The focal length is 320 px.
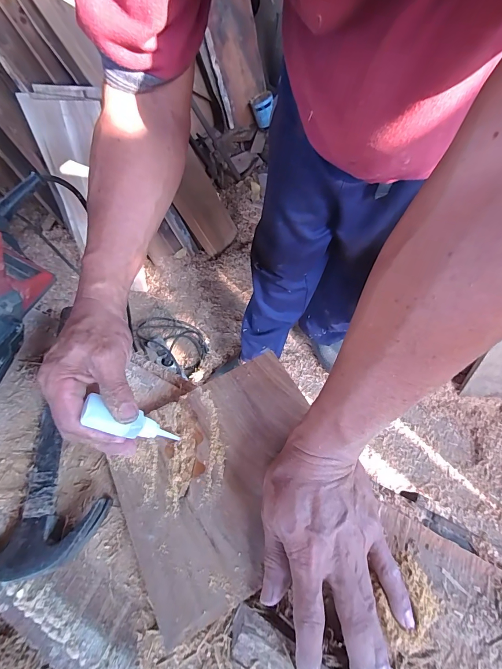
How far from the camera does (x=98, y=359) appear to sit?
0.267m

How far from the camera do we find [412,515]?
30.5cm

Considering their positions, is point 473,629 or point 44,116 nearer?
point 473,629

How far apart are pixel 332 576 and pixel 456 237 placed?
237 millimetres

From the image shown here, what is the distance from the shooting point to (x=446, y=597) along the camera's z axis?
258 millimetres

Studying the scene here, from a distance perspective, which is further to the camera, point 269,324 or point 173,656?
point 269,324

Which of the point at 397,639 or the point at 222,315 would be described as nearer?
the point at 397,639

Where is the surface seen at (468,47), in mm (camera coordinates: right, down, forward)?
(124, -164, 185)

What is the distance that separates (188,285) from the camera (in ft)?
4.148

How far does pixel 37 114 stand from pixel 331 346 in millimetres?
1045

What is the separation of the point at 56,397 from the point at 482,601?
37.5 centimetres

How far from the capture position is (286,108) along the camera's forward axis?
47.5 cm

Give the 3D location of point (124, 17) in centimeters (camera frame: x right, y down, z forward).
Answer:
(-9.6, -24.0, 24.4)

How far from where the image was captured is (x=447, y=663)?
0.238m

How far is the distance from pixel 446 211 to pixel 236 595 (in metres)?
0.301

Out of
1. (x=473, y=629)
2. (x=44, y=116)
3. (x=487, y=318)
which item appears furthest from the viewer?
(x=44, y=116)

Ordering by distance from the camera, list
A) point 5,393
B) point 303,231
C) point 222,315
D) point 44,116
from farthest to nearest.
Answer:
1. point 222,315
2. point 44,116
3. point 303,231
4. point 5,393

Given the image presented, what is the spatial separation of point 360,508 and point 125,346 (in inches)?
9.21

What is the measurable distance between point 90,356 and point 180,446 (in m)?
0.121

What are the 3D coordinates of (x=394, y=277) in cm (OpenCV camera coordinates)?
(7.7, -3.1, 17.4)

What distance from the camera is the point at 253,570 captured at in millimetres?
262

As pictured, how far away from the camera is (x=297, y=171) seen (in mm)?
533

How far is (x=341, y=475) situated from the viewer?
26.0 centimetres
